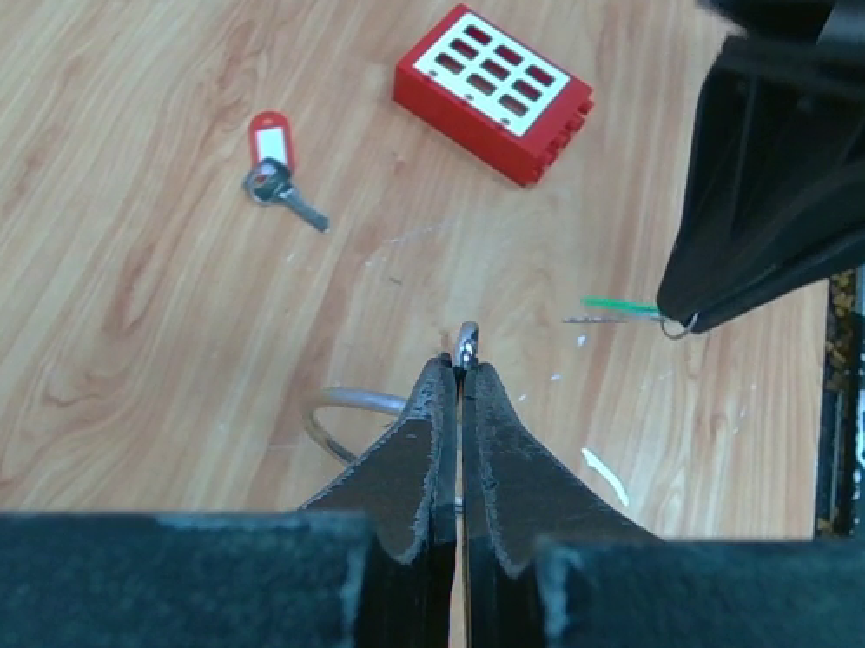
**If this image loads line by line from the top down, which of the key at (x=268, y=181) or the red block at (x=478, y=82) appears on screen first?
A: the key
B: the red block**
B

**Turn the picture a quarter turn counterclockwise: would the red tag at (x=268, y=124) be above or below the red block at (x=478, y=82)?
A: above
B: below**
B

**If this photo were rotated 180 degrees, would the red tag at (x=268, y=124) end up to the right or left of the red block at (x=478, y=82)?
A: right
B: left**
A

